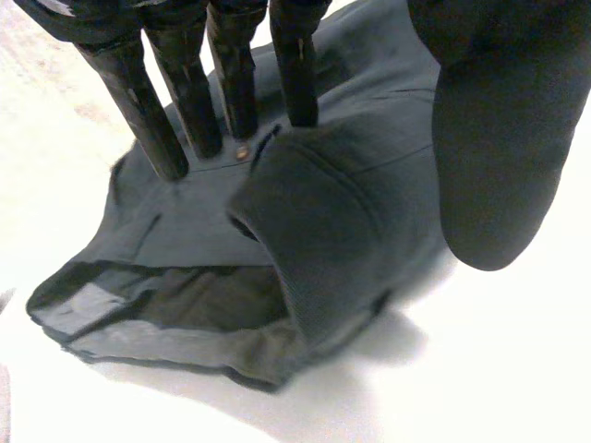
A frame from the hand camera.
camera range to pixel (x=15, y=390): 0.262 m
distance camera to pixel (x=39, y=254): 0.495 m
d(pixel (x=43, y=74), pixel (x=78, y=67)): 0.057 m
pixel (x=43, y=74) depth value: 0.615 m
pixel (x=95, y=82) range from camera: 0.665 m
